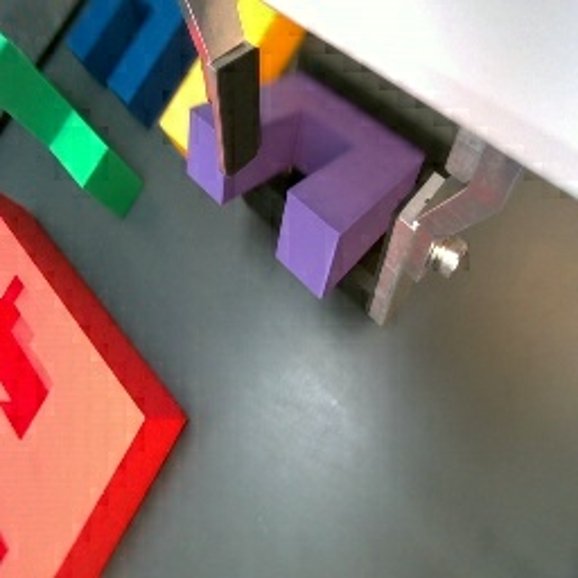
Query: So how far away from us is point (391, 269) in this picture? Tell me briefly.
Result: About 4.8 in from the camera.
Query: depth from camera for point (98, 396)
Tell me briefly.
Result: 8.4 in, roughly.
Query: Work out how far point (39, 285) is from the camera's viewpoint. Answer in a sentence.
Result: The camera is 9.5 in from point (39, 285).
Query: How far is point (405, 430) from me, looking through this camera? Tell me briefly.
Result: Depth: 8.5 in.
